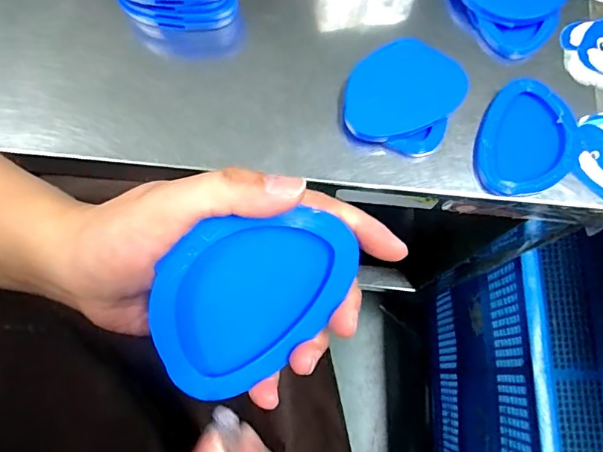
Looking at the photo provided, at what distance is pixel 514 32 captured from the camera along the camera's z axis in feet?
1.297

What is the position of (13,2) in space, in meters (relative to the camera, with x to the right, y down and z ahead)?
(-0.241, -0.187, 0.406)

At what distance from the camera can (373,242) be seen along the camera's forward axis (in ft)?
0.675

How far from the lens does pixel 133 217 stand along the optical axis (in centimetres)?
18.9

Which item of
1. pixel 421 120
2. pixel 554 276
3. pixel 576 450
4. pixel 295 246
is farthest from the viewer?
pixel 554 276

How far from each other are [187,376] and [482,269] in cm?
47.7

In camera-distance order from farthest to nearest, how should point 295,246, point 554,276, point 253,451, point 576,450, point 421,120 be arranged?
point 554,276 → point 576,450 → point 421,120 → point 295,246 → point 253,451

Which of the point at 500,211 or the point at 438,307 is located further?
the point at 438,307

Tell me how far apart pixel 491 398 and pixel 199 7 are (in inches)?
27.23

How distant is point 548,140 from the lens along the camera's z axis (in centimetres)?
36.7

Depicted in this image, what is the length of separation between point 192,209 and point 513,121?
0.946 ft

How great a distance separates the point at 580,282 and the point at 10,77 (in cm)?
115.4

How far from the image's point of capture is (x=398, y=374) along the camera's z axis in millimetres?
1012

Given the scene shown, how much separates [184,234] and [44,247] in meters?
0.064

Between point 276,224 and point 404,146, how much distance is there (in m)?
0.202

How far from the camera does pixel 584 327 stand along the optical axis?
3.509 feet

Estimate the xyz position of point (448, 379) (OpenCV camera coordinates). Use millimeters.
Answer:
(301, 315, 998)

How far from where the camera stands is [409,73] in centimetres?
37.2

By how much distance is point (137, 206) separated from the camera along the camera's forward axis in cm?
18.9

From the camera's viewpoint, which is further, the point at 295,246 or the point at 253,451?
the point at 295,246

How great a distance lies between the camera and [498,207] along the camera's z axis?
37.7 cm

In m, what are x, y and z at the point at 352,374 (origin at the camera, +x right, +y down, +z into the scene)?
(0.110, 0.319, 1.046)

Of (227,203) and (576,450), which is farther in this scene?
(576,450)
